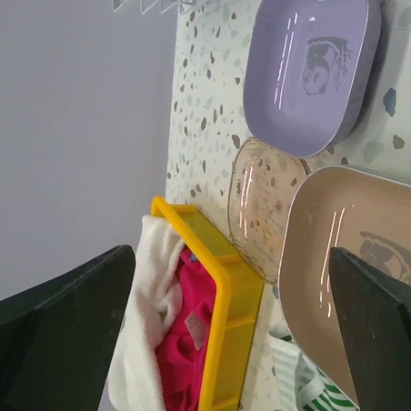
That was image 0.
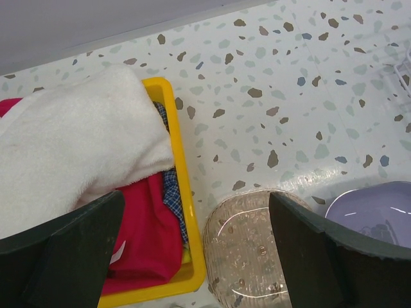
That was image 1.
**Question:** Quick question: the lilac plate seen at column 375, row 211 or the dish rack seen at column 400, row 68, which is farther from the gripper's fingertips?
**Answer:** the dish rack

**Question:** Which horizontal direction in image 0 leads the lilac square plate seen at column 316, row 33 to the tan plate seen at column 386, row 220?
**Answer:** right

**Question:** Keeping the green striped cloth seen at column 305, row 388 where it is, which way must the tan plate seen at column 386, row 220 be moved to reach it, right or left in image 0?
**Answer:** left

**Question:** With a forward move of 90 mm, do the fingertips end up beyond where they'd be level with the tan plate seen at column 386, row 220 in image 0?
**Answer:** yes

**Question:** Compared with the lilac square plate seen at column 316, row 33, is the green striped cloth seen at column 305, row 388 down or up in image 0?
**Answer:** down

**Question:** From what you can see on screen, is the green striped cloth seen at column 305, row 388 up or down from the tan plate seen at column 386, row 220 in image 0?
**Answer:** down

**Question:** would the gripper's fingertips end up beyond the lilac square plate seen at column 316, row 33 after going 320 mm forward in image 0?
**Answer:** yes

